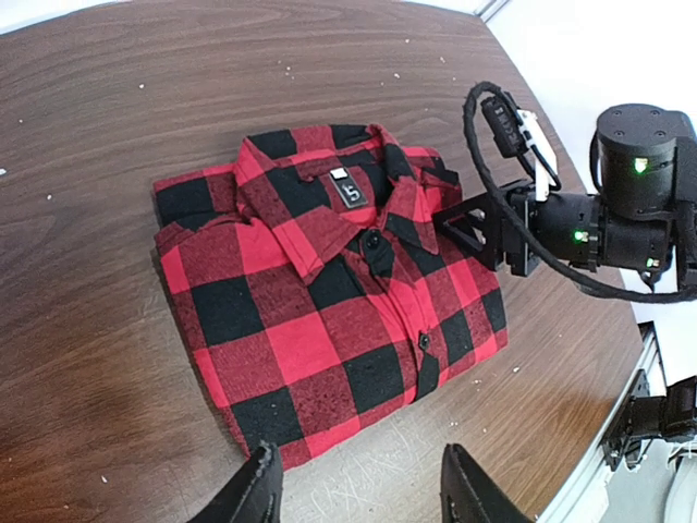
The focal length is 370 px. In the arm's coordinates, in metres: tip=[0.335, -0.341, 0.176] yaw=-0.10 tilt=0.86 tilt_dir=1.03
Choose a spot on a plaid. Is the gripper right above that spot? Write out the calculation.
Plaid: pixel (325, 313)
Spot straight below the gripper: (263, 423)
Error right in the picture ≈ 0.036 m
Error up in the picture ≈ 0.073 m
Picture right, in the arm's axes = (cos(yaw), sin(yaw)) = (cos(-0.10), sin(-0.10)) = (0.995, -0.100)
Picture up, in the arm's axes = (-sin(yaw), cos(yaw)) = (0.100, 0.995)
Move = error right × picture right + error up × picture up = 0.036 × (0.995, -0.100) + 0.073 × (0.100, 0.995) = (0.043, 0.069) m
New position = tip + move = (0.335, -0.341) + (0.043, 0.069) = (0.378, -0.272) m
Length of the move = √(0.043² + 0.069²) = 0.081 m
Lined up (within 0.02 m)? 0.081 ≥ 0.02, so no
